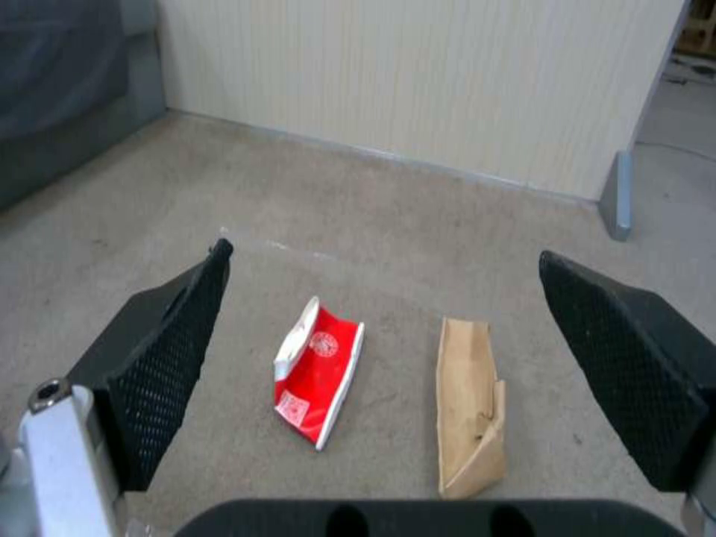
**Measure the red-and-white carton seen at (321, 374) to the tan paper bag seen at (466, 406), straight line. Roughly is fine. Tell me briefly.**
I'd say 0.18m.

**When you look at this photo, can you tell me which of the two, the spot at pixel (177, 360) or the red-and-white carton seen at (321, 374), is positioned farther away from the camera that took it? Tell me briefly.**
The red-and-white carton seen at (321, 374) is deeper.

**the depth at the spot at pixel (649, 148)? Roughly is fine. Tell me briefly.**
Its depth is about 1.32m.

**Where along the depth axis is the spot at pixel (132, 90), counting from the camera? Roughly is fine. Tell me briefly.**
The depth is 0.92m.

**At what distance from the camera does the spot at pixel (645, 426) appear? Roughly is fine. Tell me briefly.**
Approximately 0.08m.

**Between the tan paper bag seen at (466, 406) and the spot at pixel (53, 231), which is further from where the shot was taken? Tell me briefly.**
The spot at pixel (53, 231) is the more distant one.

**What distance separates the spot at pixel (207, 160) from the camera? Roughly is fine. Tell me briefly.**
0.90m, roughly.

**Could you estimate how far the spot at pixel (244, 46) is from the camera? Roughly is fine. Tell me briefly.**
About 0.96m from the camera.

